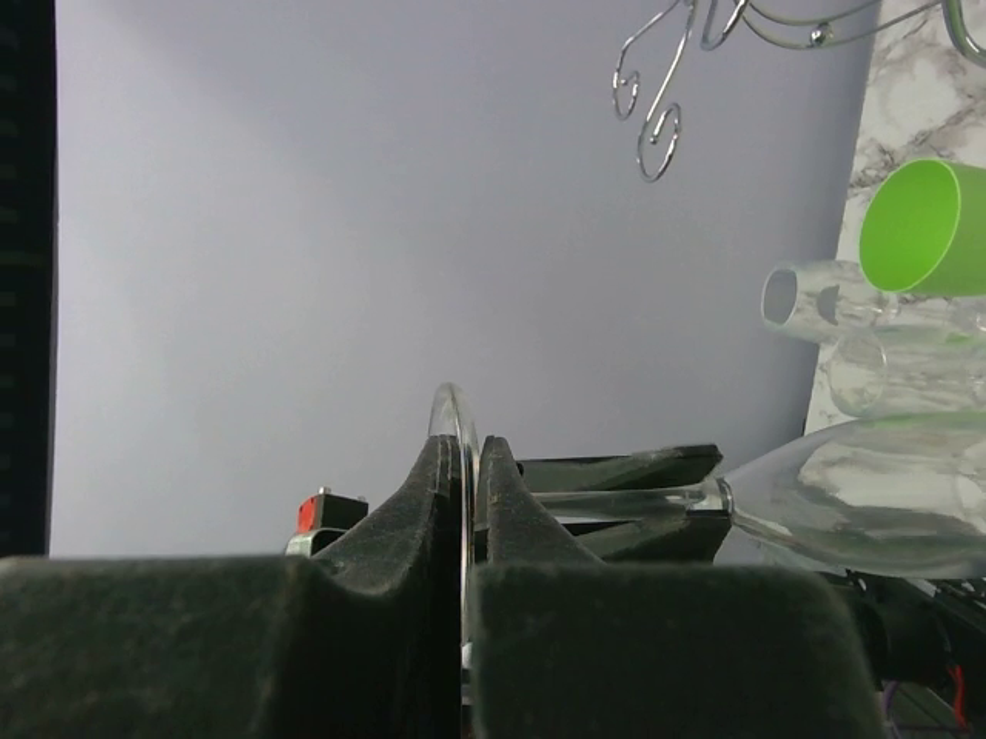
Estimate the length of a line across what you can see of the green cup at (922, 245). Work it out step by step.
Physical size: about 8.4 cm
Endpoints: (922, 160), (922, 294)
Apparent size = 294 - 160 = 134 px
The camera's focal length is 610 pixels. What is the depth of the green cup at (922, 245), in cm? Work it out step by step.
Depth = focal length * physical size / apparent size = 610 * 8.4 / 134 = 38.2 cm
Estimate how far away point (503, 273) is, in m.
0.74
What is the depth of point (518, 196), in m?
0.73
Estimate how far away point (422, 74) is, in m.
0.70
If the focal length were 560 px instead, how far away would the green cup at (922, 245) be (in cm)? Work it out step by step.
Depth = focal length * physical size / apparent size = 560 * 8.4 / 134 = 35.1 cm
